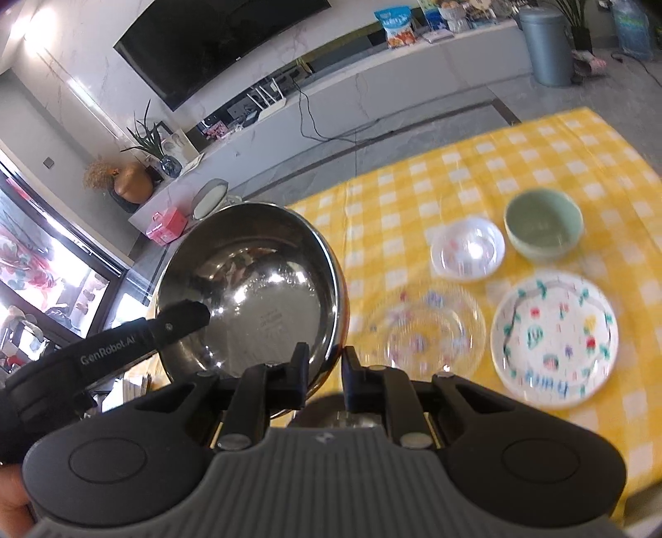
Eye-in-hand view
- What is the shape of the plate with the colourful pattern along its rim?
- Round
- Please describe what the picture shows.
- A black gripper holds a shiny metal bowl near a table set with several dishes, with a wall-mounted television in the background.
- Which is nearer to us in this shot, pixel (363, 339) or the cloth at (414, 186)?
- pixel (363, 339)
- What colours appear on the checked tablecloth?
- Yellow and white
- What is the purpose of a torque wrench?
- A torque wrench is used to tighten a fastener to a specified torque.
